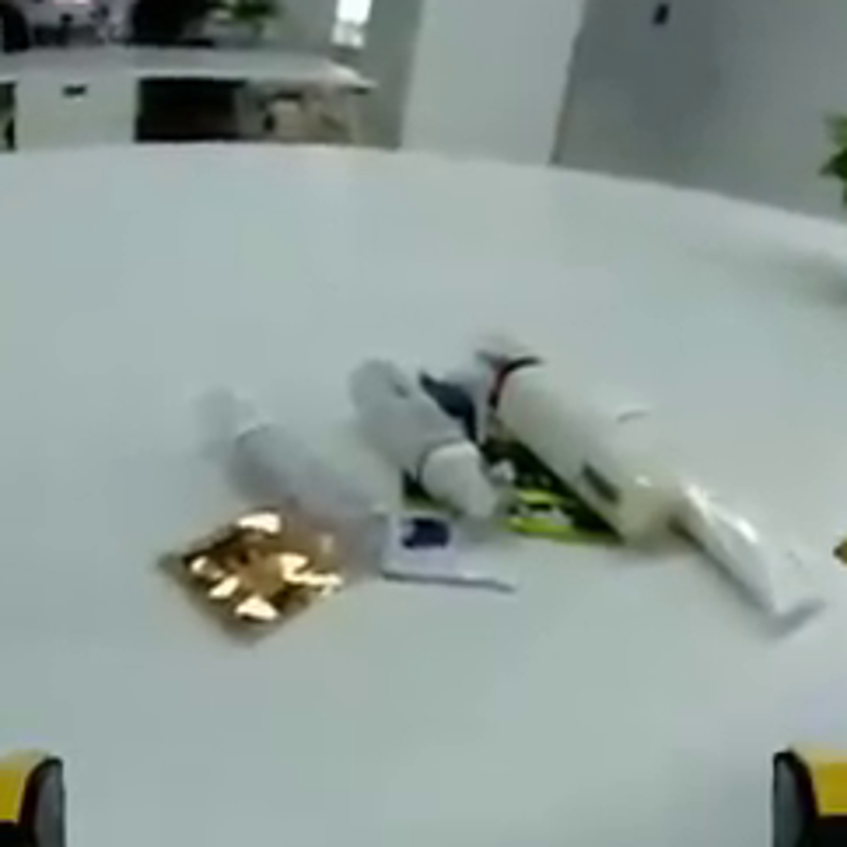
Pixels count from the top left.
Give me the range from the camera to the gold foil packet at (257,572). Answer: Around 319mm.
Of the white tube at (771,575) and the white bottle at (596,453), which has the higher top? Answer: The white bottle.
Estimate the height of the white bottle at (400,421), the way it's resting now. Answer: Around 35mm.
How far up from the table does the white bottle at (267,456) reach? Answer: Around 27mm.
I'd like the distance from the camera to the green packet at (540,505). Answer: Around 389mm.
